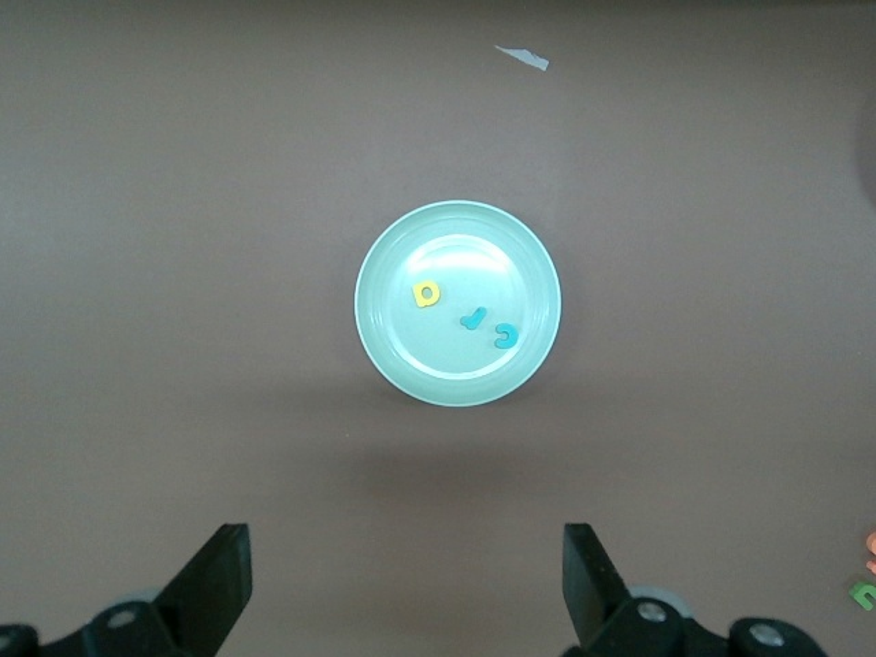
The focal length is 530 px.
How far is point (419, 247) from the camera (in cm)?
52.1
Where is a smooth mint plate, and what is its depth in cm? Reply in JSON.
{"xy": [457, 286], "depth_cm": 52.6}
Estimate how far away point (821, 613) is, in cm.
55.8
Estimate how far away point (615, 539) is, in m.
0.552
